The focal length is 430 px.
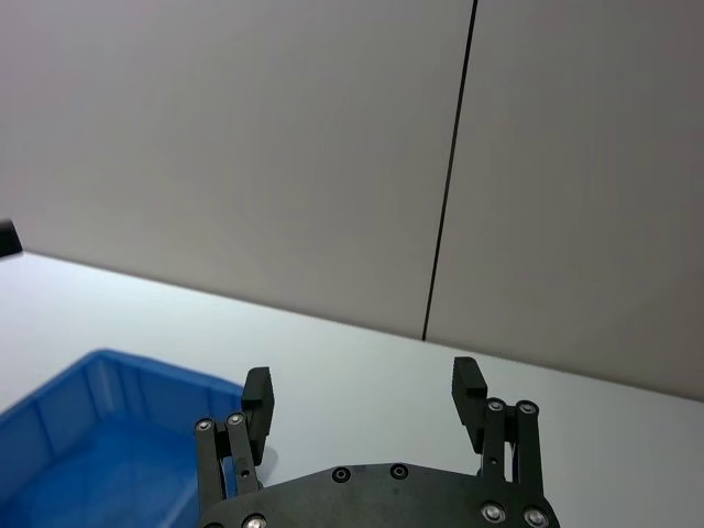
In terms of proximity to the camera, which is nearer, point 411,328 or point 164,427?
point 164,427

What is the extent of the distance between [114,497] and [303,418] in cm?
17.0

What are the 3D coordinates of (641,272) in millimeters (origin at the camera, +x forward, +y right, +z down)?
(451, 306, 8)

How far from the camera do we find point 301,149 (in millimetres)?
524

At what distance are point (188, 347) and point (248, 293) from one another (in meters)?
0.13

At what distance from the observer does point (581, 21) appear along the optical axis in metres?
0.39

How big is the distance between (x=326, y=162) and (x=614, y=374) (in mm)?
423

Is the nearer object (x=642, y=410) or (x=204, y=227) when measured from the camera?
(x=642, y=410)

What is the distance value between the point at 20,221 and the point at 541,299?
0.82 metres

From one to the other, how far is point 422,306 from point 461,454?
0.20m

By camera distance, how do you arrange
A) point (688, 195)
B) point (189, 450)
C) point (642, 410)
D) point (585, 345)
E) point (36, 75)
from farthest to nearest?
point (36, 75)
point (585, 345)
point (642, 410)
point (688, 195)
point (189, 450)

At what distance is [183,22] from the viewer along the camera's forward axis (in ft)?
1.67

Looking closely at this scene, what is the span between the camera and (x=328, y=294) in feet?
1.94

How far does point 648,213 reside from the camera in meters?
0.43

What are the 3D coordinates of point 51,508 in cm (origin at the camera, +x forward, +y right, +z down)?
(32.6, -22.7, 18.5)

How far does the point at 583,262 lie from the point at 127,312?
569 millimetres

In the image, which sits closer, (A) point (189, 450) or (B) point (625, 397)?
(A) point (189, 450)

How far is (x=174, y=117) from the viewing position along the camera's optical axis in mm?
561

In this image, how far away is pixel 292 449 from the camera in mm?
396

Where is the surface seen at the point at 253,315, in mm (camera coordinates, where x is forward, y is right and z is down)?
(599, -133, 70)

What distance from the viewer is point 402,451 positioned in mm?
401

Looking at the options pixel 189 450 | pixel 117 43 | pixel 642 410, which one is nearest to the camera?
pixel 189 450

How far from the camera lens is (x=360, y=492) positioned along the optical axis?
10.0 centimetres
